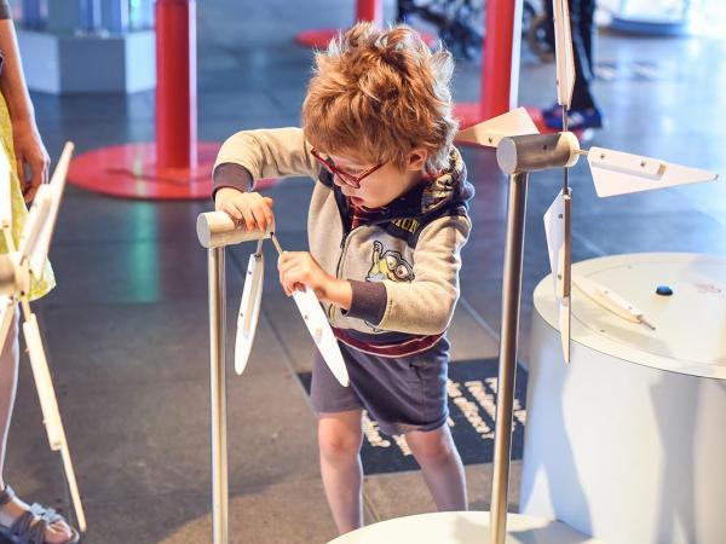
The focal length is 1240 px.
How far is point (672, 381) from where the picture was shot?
2138 millimetres

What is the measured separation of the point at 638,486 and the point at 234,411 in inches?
62.6

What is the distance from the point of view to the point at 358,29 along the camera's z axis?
214cm

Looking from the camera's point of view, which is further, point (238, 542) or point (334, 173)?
point (238, 542)

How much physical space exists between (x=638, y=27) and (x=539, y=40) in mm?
2049

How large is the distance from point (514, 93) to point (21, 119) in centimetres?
433

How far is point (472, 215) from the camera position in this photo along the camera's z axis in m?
5.49

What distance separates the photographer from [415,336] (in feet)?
7.56

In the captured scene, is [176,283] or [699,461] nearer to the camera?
[699,461]

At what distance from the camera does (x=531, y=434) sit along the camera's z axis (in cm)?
244

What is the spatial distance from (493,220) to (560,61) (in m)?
3.70

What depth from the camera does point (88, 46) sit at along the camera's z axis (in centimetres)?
756

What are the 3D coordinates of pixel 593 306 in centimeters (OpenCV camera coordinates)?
(46, 7, 243)

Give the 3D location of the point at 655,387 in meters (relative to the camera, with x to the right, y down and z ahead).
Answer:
(0.51, 0.20, 2.15)

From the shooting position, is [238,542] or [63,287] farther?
[63,287]

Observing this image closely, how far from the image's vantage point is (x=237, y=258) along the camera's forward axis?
4.87m

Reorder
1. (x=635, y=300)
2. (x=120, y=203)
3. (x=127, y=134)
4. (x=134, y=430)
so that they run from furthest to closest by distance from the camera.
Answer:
(x=127, y=134)
(x=120, y=203)
(x=134, y=430)
(x=635, y=300)

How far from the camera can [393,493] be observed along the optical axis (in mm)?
3118

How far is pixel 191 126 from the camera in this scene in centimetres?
584

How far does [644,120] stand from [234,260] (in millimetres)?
3434

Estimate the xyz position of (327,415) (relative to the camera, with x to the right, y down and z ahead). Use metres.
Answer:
(-0.07, 0.28, 2.44)

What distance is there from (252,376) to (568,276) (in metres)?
2.16

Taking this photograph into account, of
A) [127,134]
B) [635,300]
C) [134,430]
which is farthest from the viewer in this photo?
[127,134]
